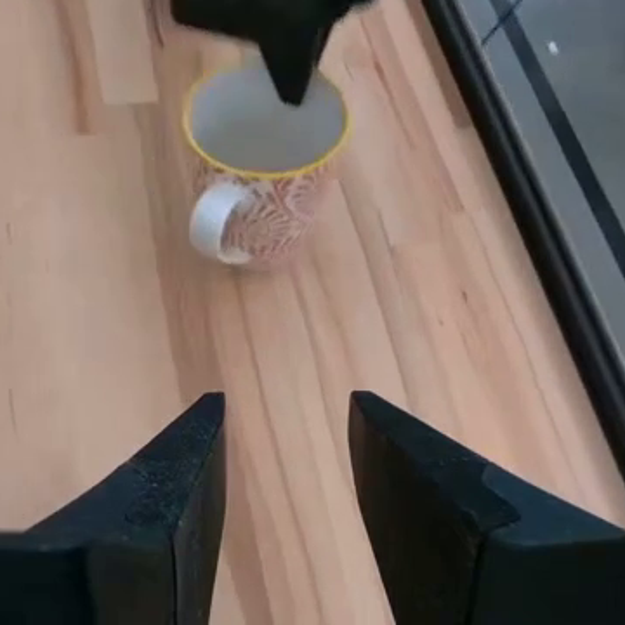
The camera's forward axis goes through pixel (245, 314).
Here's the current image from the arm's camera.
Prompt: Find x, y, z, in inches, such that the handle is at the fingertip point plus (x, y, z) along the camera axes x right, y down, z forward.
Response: (-0.8, -3.0, 6.6)

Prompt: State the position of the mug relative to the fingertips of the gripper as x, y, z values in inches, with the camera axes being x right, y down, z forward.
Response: (0.1, -4.5, 7.7)

